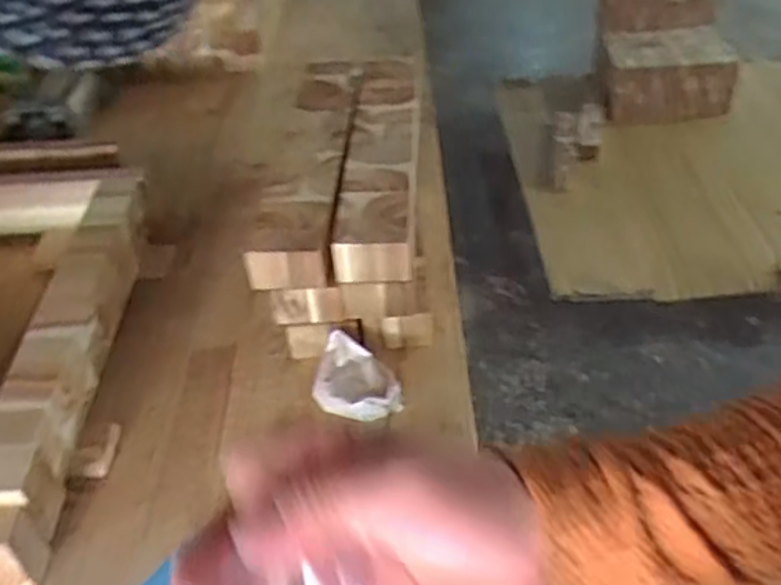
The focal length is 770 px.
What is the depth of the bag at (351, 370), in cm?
66.0
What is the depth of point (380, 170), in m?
0.735
